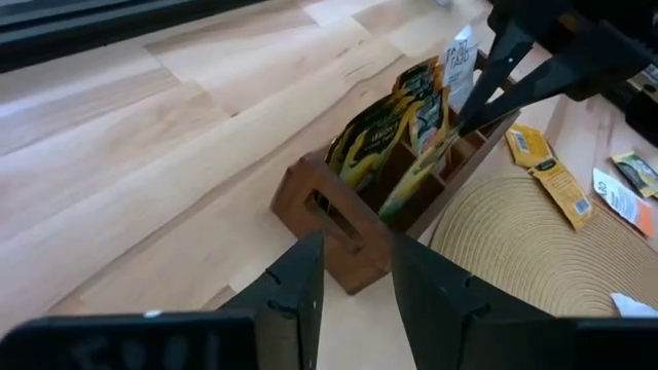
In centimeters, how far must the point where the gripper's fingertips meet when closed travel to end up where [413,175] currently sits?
9.3

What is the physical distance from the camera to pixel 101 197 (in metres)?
0.185

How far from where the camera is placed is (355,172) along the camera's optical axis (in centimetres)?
19.4

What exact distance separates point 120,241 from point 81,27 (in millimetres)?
148

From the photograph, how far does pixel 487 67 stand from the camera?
172mm

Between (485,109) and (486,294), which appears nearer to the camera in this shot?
(486,294)

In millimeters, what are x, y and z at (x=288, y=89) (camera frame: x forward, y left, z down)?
(283, 37, -83)

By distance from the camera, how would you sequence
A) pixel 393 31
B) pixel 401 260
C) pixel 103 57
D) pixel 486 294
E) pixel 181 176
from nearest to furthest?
pixel 486 294, pixel 401 260, pixel 181 176, pixel 103 57, pixel 393 31

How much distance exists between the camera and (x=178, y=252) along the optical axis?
0.185 m

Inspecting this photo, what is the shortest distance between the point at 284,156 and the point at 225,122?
4.9 cm

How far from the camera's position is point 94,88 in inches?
8.50

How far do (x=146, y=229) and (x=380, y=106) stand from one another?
14.8 cm

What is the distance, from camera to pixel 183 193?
0.204 meters

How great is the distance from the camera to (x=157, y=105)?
0.747ft

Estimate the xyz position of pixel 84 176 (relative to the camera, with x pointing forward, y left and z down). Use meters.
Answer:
(0.187, 0.140, -0.007)

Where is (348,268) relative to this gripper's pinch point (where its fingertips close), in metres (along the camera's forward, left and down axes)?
(0.085, 0.001, 0.028)

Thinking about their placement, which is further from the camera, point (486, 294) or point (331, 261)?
point (331, 261)

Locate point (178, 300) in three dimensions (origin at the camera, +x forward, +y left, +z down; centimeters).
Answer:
(17.4, 8.1, 5.9)

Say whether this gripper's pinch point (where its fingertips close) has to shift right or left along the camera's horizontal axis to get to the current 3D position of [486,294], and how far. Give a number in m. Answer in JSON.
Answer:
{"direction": "right", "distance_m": 0.021}

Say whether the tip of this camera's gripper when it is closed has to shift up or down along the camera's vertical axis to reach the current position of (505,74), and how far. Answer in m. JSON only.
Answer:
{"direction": "up", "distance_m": 0.078}

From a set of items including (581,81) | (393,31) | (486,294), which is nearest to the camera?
(486,294)

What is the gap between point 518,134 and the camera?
379 millimetres

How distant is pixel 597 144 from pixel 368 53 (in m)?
0.356

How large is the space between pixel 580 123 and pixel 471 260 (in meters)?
0.353

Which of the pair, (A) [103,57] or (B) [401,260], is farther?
(A) [103,57]

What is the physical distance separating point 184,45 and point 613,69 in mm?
279

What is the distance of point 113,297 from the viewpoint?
164 mm
